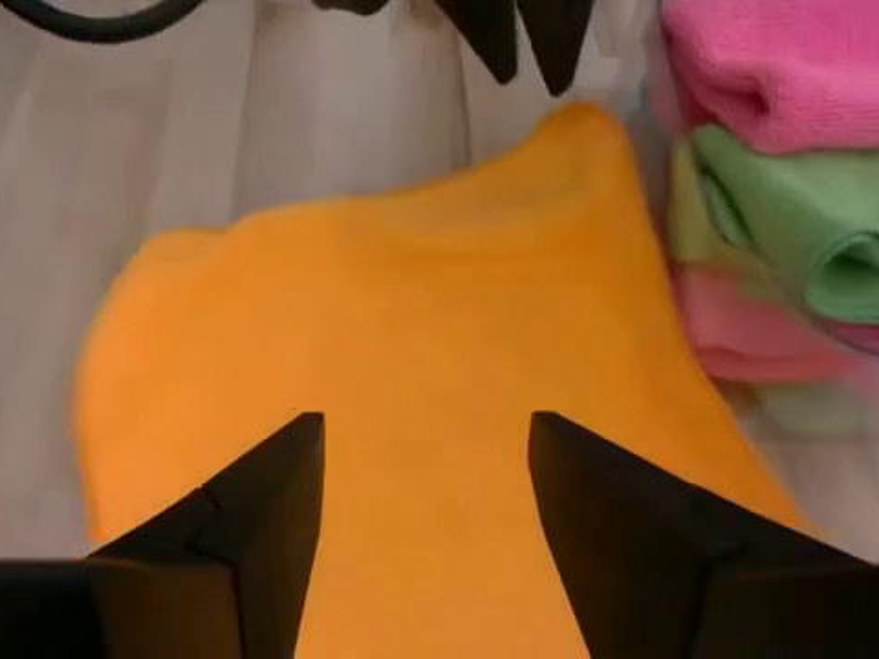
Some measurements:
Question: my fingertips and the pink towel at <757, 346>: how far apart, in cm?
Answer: It's 19.7 cm.

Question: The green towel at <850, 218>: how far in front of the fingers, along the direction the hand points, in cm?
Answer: Around 11.4 cm forward.

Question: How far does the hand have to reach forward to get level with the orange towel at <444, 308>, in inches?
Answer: 7.6 in ahead.

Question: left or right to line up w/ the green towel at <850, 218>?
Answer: Right!

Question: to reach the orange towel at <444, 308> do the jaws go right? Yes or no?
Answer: yes

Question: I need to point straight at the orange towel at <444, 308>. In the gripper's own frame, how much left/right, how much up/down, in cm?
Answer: You'd move 2.1 cm right and 4.0 cm down.

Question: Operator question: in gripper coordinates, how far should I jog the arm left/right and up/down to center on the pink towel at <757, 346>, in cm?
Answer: Shift 14.4 cm right and 3.5 cm down.

